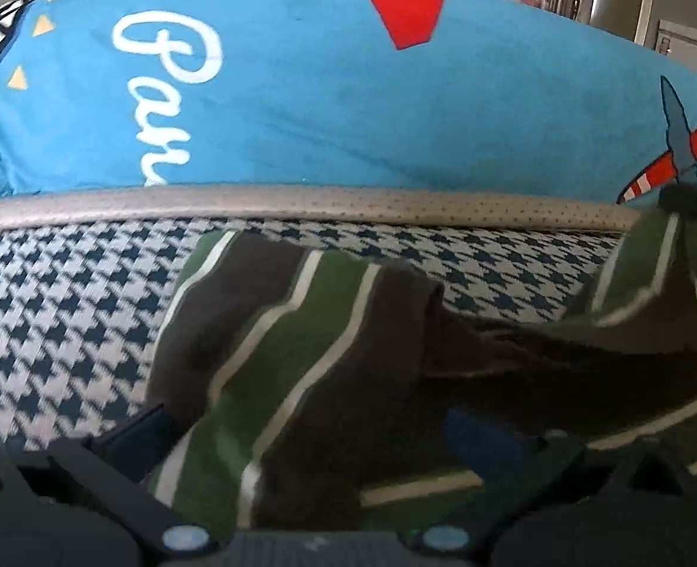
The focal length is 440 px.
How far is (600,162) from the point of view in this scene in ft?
1.11

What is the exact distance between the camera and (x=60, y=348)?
190 mm

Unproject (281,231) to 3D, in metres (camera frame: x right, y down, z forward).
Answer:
(-0.043, -0.033, 0.280)

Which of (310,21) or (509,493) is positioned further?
(310,21)

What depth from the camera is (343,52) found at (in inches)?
11.09

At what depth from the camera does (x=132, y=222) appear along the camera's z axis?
0.28 meters

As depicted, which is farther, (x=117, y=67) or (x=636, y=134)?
(x=636, y=134)

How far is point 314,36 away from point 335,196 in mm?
118

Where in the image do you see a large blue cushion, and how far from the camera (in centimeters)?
(305, 92), 29.0 centimeters

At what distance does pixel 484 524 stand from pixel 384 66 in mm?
300

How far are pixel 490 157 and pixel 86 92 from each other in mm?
311

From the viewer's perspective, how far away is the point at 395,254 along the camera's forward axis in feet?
0.89

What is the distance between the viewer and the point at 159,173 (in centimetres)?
29.7

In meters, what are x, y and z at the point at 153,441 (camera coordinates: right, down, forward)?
(-0.056, 0.046, 0.113)

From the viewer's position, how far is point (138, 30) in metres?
0.25

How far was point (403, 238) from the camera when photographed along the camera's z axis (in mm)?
290

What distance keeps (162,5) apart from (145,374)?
253 mm

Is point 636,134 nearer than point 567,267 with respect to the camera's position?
No
